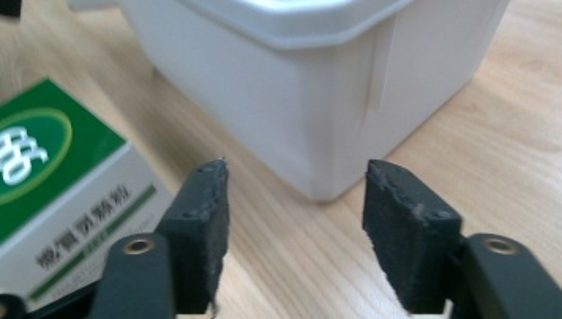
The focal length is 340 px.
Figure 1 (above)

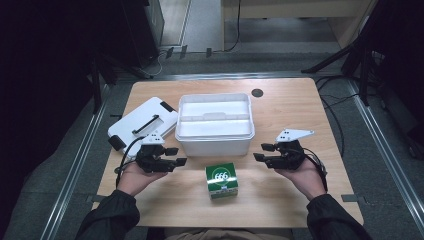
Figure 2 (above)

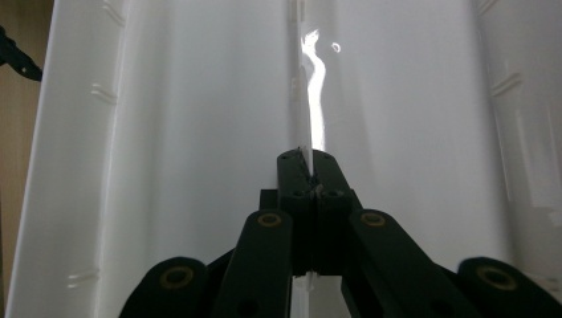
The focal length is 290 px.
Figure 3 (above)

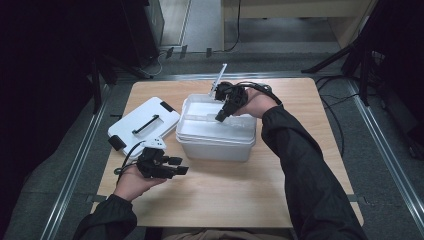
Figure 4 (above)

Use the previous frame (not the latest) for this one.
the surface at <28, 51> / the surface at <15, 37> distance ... 2.2 cm
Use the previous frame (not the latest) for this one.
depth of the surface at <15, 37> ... 28.7 cm
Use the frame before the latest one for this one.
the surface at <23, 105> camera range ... 27.6 cm
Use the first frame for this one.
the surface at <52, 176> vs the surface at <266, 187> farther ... the surface at <266, 187>
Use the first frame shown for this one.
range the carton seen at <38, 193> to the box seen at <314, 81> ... 11.8 cm
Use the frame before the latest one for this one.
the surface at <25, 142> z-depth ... 27.1 cm
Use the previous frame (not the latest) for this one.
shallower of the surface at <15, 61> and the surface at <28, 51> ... the surface at <15, 61>
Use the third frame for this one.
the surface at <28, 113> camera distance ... 27.4 cm
